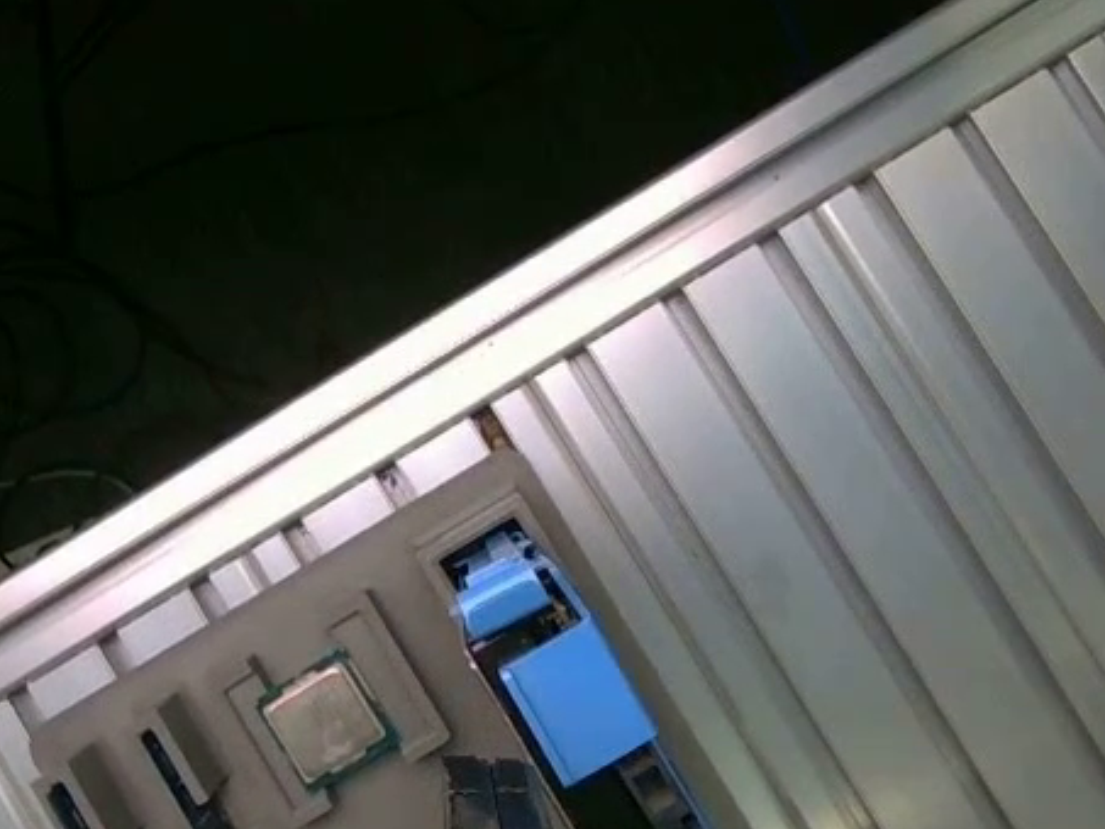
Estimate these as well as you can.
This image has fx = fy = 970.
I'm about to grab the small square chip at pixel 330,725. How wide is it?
1.3 in

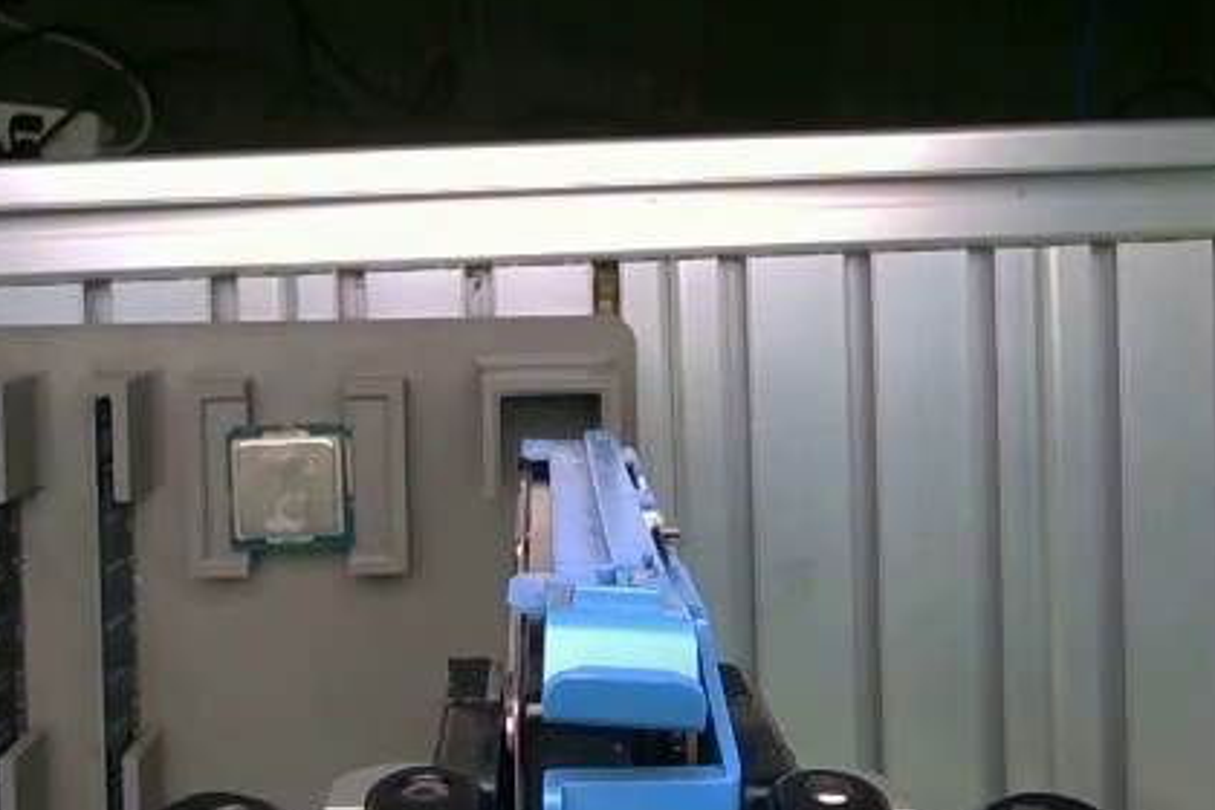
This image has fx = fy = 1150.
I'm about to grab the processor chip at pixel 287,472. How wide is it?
1.4 in

